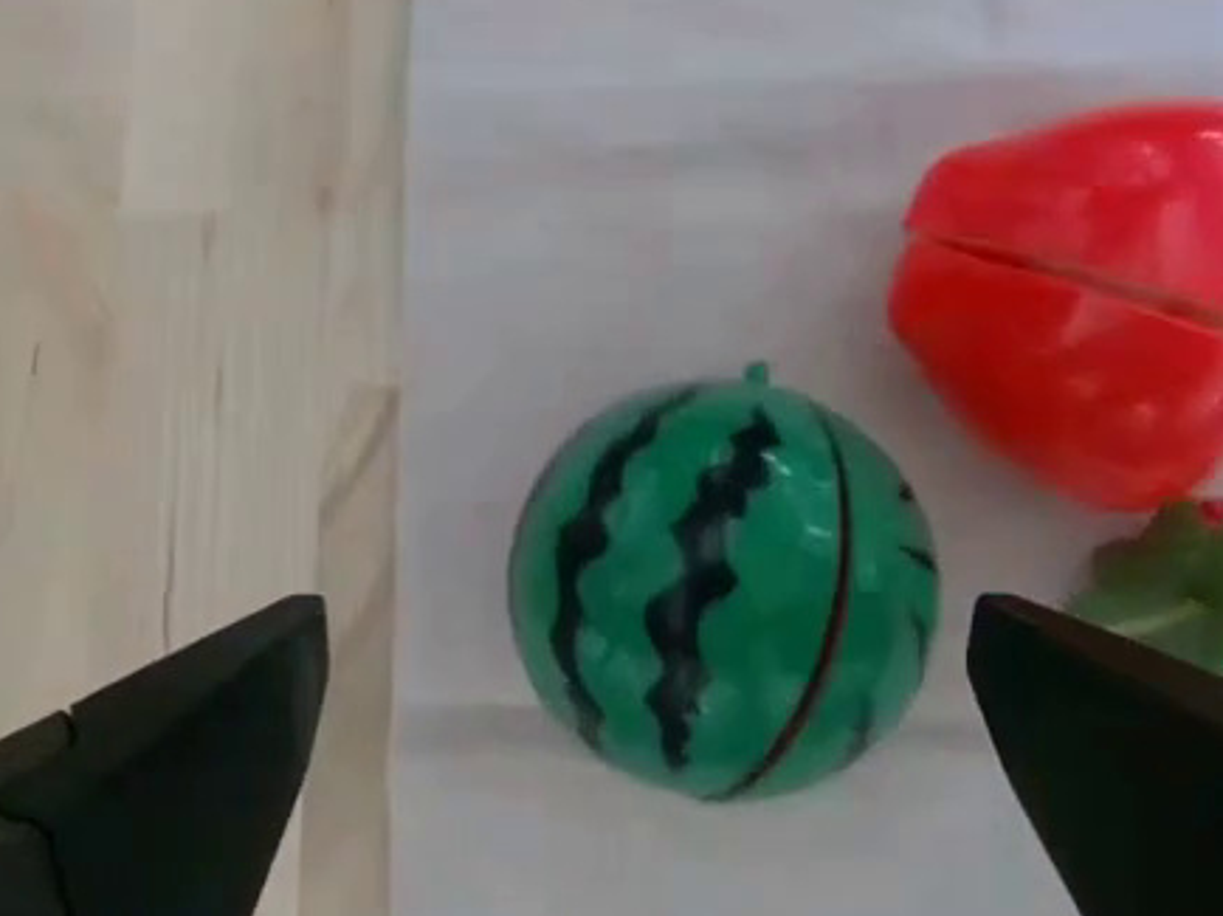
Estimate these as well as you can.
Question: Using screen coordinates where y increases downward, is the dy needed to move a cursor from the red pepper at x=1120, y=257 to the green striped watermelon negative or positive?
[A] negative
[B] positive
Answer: B

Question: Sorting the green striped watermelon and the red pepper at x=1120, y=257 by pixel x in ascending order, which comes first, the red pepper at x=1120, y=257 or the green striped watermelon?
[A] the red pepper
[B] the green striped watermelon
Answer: B

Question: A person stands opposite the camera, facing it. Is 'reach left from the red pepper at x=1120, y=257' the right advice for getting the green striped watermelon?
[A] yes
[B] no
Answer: B

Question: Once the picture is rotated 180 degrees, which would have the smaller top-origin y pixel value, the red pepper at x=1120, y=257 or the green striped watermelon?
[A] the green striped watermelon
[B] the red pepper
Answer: A

